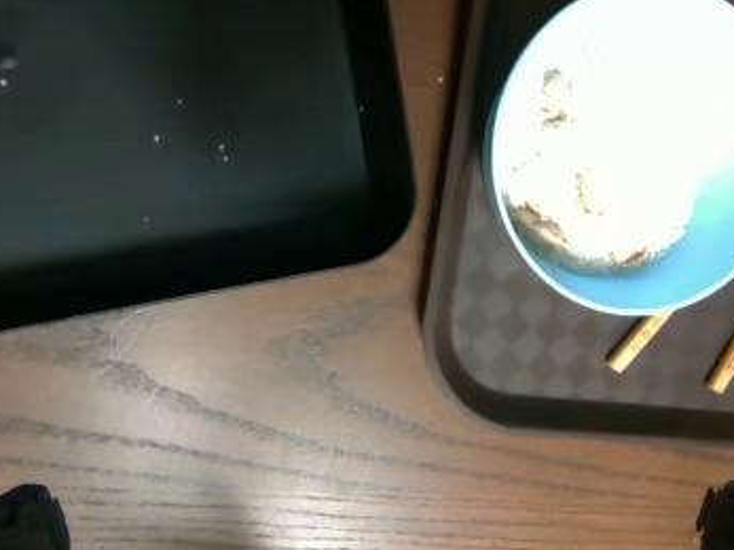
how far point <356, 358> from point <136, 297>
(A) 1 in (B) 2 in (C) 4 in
(C) 4 in
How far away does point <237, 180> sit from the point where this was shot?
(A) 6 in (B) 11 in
(B) 11 in
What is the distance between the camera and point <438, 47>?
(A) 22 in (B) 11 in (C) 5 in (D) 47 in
(B) 11 in
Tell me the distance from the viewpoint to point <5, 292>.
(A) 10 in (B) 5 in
(A) 10 in
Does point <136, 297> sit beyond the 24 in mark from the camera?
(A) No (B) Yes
(A) No
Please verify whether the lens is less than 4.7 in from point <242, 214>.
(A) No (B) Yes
(A) No
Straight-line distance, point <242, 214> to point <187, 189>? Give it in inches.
1 in
